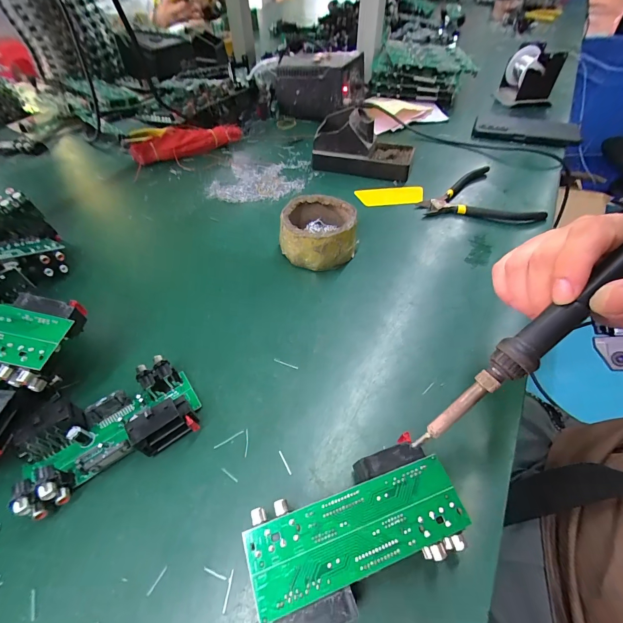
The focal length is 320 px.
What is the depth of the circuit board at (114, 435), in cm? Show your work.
Opposite edges: (8, 504), (198, 397)
Physical size ≈ 16.3 cm
Apparent size = sqrt((198 - 8)^2 + (504 - 397)^2) = 218 px
Depth = focal length * physical size / apparent size = 320 * 16.3 / 218 = 23.9 cm
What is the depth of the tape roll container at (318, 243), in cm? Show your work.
Opposite edges: (279, 232), (356, 232)
Physical size ≈ 8.9 cm
Apparent size = 356 - 279 = 77 px
Depth = focal length * physical size / apparent size = 320 * 8.9 / 77 = 37.0 cm
